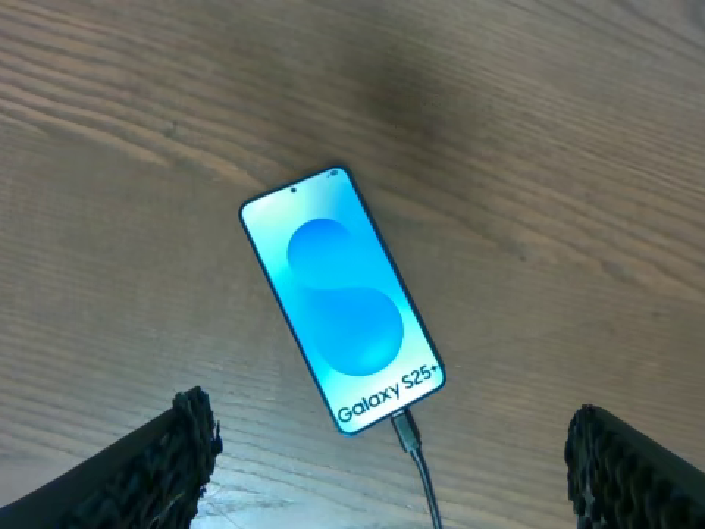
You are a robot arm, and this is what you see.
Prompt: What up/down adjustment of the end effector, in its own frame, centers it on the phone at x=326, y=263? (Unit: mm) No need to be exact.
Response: You'd move 60 millimetres down.

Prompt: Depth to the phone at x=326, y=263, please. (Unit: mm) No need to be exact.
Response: Roughly 301 millimetres.

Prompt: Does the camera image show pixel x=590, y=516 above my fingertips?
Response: No.

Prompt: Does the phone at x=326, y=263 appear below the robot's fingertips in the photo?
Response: No.

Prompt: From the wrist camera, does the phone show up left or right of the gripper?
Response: Going by the photo, left.

